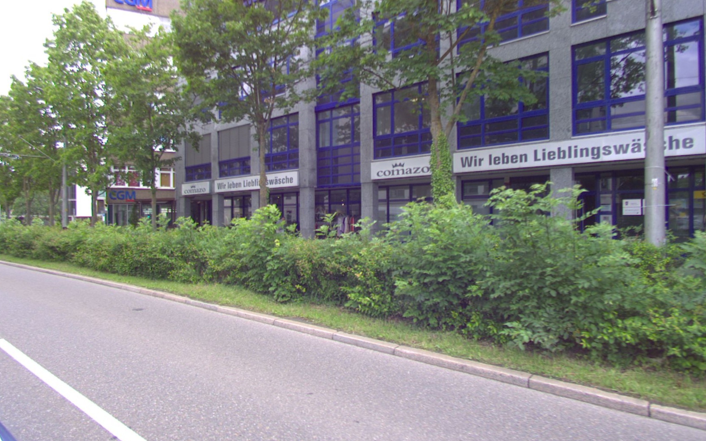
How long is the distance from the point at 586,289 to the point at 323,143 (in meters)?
18.1

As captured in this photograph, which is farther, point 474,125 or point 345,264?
point 474,125

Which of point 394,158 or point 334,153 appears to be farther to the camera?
point 334,153

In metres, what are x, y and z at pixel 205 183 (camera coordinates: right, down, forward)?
(-9.04, -2.20, 25.42)

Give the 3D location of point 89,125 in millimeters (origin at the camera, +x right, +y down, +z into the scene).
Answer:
(-17168, -5986, 26460)

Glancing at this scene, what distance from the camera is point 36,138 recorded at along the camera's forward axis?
28638mm

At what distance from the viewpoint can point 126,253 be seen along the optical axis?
1074 cm

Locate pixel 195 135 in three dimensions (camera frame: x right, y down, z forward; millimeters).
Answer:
(-8618, -4550, 22627)

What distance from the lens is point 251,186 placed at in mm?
22625

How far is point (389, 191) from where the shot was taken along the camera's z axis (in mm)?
20726

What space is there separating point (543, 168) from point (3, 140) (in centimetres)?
4356

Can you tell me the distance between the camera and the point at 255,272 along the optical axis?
25.6 ft

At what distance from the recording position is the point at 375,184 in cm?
1822

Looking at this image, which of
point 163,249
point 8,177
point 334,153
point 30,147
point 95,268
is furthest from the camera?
point 8,177

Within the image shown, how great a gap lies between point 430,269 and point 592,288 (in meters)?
1.78

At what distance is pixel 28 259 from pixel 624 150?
2091 centimetres

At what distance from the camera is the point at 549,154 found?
540 inches

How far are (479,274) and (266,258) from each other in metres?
3.86

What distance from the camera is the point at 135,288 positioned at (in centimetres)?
925

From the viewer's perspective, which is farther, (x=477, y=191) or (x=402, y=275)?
(x=477, y=191)

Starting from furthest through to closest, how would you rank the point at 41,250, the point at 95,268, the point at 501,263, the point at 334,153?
the point at 334,153
the point at 41,250
the point at 95,268
the point at 501,263

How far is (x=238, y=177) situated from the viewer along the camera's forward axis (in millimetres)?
23741

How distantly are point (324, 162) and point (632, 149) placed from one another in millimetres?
12260
